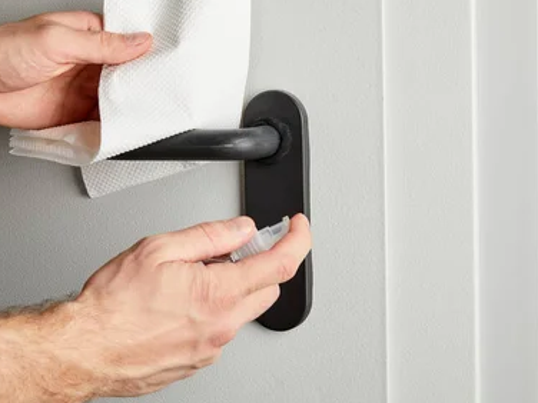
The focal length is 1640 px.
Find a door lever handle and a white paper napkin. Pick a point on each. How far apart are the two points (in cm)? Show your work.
Door lever handle: pixel (212, 145), depth ~ 109.5 cm
White paper napkin: pixel (159, 82), depth ~ 111.8 cm
Difference in the image plane ~ 5.6 cm
Depth difference = 111.8 - 109.5 = 2.3 cm
Distance = sqrt(difference in the image plane**2 + depth difference**2) = sqrt(5.6**2 + 2.3**2) = 6.1 cm
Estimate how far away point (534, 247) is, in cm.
113.1
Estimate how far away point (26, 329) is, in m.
1.059
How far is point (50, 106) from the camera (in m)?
1.235
